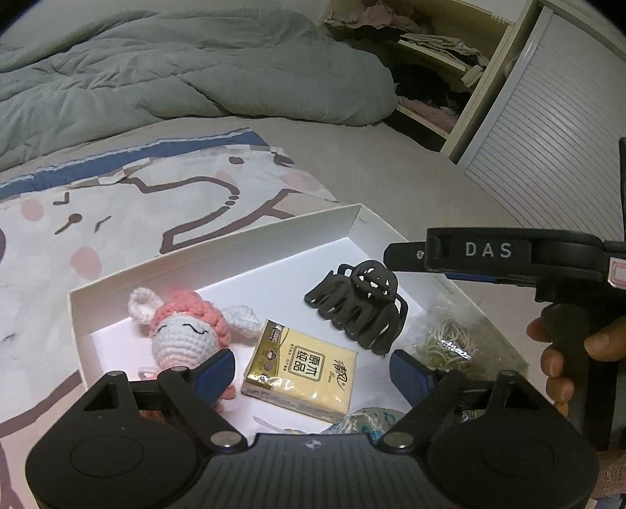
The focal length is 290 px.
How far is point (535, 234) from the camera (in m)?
0.09
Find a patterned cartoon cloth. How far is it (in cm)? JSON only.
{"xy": [129, 204], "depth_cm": 27.6}
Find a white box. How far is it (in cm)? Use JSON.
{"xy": [219, 251], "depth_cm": 23.4}
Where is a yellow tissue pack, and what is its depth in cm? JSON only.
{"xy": [301, 370], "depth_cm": 19.2}
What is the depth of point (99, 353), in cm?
17.0
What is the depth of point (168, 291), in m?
0.22
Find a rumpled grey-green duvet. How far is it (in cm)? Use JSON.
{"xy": [176, 74], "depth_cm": 43.7}
